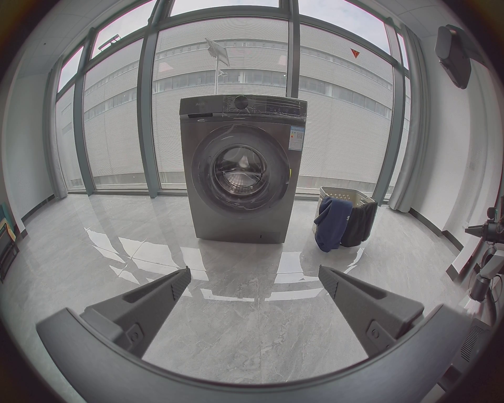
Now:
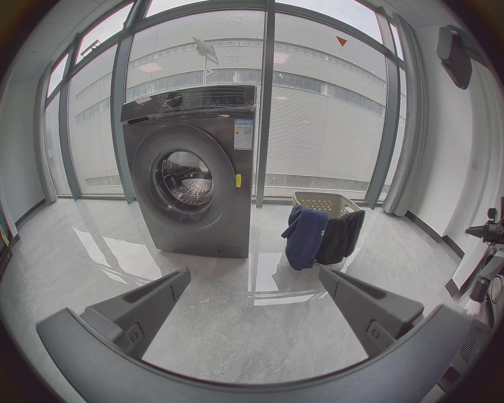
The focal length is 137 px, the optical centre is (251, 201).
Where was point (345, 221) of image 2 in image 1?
[363, 209]
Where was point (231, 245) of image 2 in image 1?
[273, 230]
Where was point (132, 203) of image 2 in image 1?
[156, 198]
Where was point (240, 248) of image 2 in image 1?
[280, 233]
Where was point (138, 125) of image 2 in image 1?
[200, 120]
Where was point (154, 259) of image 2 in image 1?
[194, 247]
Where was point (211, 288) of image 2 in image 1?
[257, 269]
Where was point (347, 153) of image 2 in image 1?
[358, 154]
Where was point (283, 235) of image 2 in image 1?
[315, 222]
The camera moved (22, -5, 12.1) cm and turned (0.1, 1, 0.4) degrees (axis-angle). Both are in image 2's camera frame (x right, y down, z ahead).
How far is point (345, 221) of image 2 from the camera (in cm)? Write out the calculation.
Same point in image 1: (363, 209)
Lens distortion: too large to triangulate
Depth ≈ 60.1 cm
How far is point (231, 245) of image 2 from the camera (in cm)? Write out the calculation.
Same point in image 1: (273, 230)
Lens distortion: small
With the camera's turn undone = (273, 230) rotated by (-0.1, -1, -0.4) degrees = (271, 230)
Disparity in x = 271 − 231 = 40 px
Pixels from centre = 271 − 251 = 20 px
Depth = (focal length × move right − pixels from centre × move ahead) ÷ disparity = (137 × 22 − 20 × 12.1) ÷ 40 = (3014 − 242) ÷ 40 = 2772 ÷ 40 = 69.3 cm
